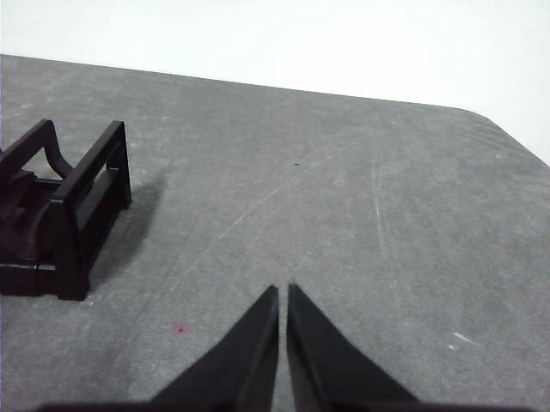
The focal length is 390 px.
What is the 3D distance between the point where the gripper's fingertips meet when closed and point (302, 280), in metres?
0.184

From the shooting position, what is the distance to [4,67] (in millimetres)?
601

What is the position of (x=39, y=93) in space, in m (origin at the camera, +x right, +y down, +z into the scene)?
(-0.334, -0.154, 0.536)

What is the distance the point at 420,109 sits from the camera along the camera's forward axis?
0.718m

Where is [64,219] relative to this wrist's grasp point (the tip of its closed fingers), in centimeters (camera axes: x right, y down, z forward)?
(-12.5, -2.1, 9.9)

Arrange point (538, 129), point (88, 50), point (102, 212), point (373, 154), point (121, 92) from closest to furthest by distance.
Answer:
point (102, 212) < point (373, 154) < point (121, 92) < point (88, 50) < point (538, 129)

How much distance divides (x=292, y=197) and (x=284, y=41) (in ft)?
1.268

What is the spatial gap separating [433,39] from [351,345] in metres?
0.719

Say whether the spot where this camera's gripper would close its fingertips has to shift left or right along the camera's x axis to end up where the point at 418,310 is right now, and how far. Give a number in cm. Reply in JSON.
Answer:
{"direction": "right", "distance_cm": 10.2}

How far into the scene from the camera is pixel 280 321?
0.874 ft

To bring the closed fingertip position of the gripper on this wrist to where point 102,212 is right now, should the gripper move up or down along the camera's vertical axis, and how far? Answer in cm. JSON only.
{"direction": "up", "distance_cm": 2.4}

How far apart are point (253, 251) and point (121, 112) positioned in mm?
320

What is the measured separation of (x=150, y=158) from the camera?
1.408ft

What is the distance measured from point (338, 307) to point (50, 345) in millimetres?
187

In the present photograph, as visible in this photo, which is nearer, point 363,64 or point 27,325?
point 27,325

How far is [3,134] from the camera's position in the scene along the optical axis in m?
0.428

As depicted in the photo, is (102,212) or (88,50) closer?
(102,212)

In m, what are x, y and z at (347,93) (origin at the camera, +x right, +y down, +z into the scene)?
(0.123, -0.208, 0.727)

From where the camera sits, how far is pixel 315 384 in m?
0.073

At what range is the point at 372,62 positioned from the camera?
0.697 metres

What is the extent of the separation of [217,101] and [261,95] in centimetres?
9.1

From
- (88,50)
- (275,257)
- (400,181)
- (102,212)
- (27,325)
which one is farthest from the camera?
(88,50)

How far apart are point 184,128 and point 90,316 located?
0.309m

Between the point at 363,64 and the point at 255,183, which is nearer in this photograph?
the point at 255,183

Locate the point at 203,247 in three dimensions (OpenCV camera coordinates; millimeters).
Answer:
(-65, 35, 319)

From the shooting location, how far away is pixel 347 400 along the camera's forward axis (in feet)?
0.215

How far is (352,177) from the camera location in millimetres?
459
